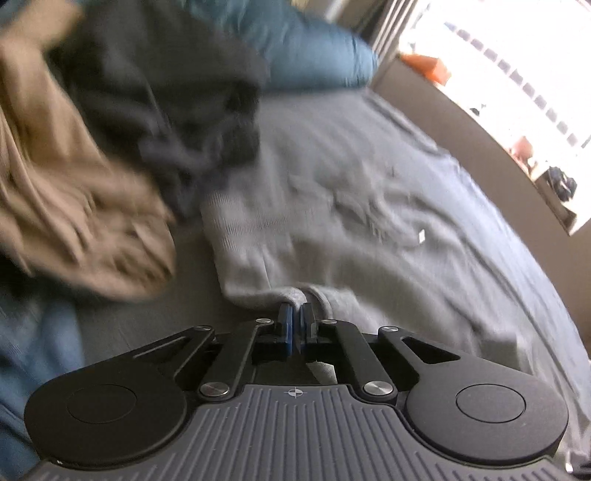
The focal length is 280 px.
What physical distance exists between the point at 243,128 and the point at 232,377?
0.888 feet

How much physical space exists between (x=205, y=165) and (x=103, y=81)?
118 mm

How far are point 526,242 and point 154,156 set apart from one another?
65.14 inches

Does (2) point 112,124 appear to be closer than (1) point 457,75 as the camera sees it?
Yes

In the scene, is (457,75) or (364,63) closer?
(364,63)

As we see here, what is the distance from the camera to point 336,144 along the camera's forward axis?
0.410 metres

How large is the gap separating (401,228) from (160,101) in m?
0.303

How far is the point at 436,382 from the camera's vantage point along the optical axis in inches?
2.42

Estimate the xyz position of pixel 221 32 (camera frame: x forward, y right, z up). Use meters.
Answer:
(0.246, -0.088, 0.245)

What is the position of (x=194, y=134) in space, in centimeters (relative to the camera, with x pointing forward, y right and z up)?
(22.8, -9.4, 9.9)

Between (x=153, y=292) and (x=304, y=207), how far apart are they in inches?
6.12

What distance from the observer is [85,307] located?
0.145m

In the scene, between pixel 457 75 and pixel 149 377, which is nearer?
pixel 149 377

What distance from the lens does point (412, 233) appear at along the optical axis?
0.341 meters

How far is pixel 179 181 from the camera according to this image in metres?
0.203

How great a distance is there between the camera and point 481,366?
62 millimetres

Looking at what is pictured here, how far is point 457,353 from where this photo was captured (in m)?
0.072

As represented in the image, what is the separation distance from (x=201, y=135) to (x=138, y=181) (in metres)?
0.087

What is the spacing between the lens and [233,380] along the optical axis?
0.067 metres

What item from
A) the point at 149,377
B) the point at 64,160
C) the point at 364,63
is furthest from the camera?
the point at 364,63

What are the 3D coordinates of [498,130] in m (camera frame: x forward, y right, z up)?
(1.467, 1.425, 0.791)

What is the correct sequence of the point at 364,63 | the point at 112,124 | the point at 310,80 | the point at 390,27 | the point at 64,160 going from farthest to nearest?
the point at 390,27 > the point at 364,63 > the point at 310,80 > the point at 112,124 > the point at 64,160

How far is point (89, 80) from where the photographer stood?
0.113 m
